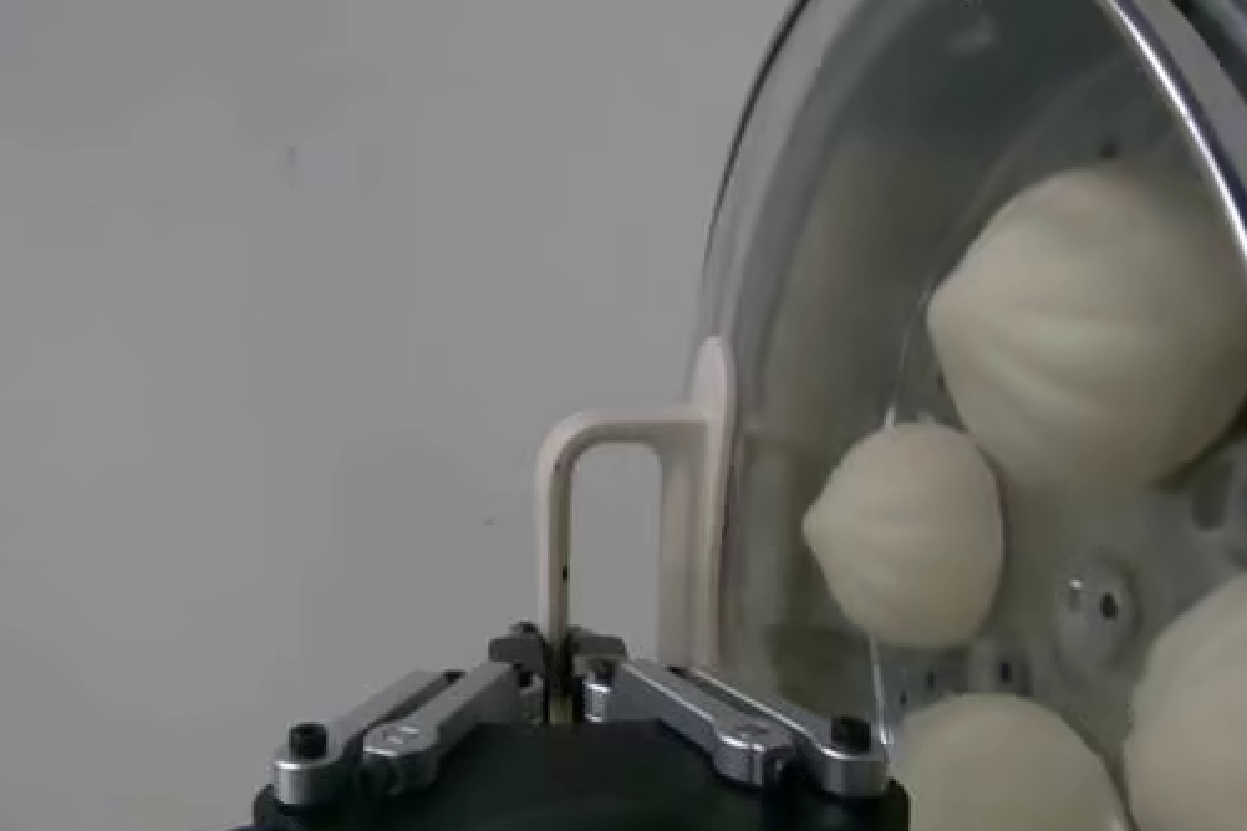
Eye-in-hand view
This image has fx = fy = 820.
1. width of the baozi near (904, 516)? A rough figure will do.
~0.06 m.
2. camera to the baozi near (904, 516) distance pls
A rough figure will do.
~0.26 m.
